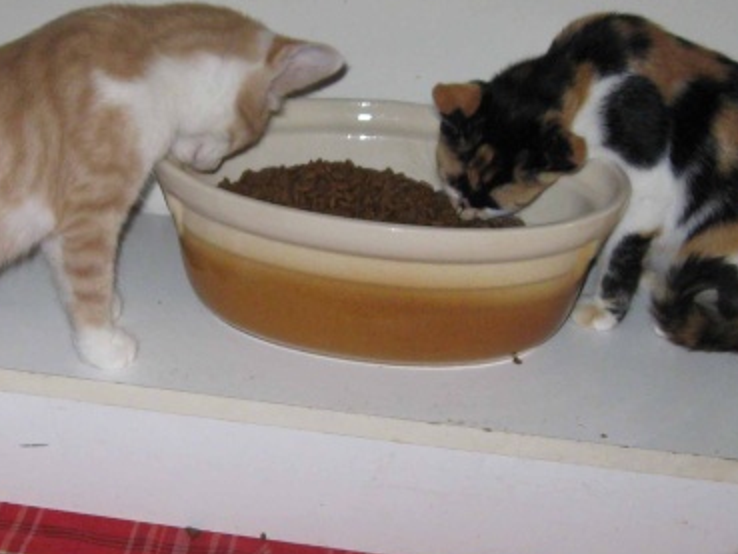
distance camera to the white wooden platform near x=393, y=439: 96 centimeters.
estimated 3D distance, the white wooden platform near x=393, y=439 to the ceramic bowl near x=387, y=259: 11 centimeters.
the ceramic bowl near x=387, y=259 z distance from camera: 94 centimeters.
